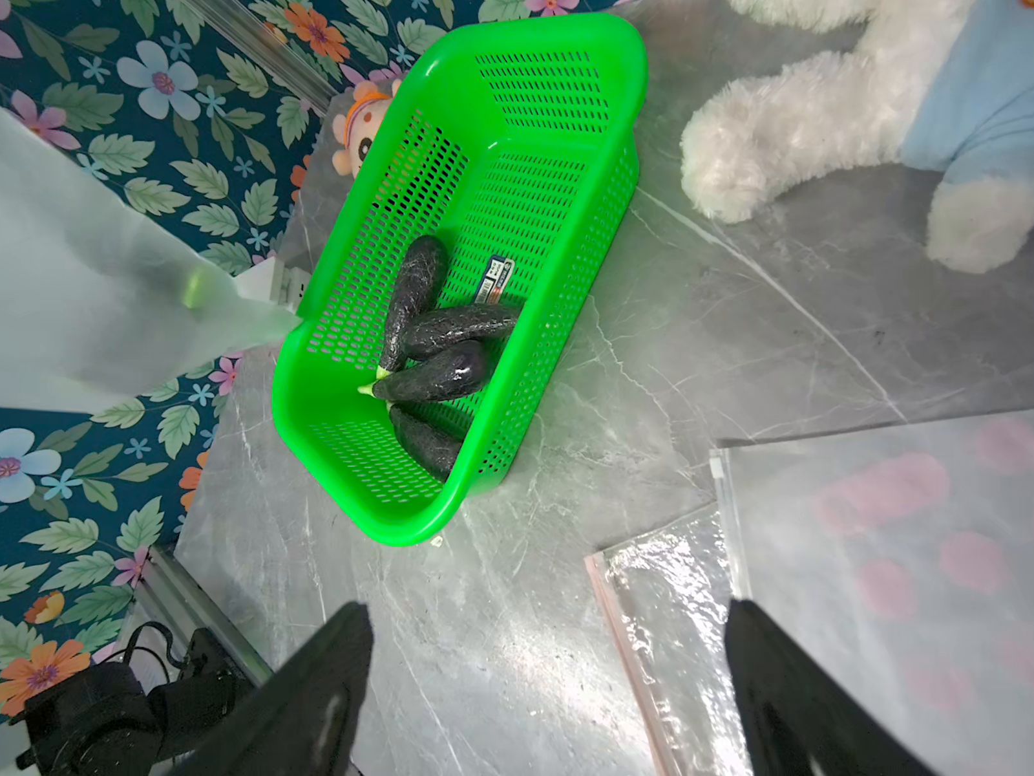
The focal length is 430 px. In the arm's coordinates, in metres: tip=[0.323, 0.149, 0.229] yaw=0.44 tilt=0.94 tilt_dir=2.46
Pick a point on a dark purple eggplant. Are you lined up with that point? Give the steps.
Dark purple eggplant: pixel (453, 373)
Spot straight below the gripper: (717, 578)
Offset right in the picture ≈ -0.184 m
Offset up in the picture ≈ 0.144 m
Picture right, in the arm's axes = (cos(yaw), sin(yaw)) = (cos(0.44), sin(0.44)) = (0.905, 0.426)
Picture up, in the arm's axes = (-sin(yaw), cos(yaw)) = (-0.426, 0.905)
Move = offset right · picture right + offset up · picture up = -0.184 · (0.905, 0.426) + 0.144 · (-0.426, 0.905) = (-0.228, 0.052) m
Goal = tip + move = (0.323, 0.149) + (-0.228, 0.052) = (0.095, 0.201) m
Distance to move = √((-0.228)² + 0.052²) = 0.234 m
Lined up (within 0.02 m)? 0.234 ≥ 0.02, so no
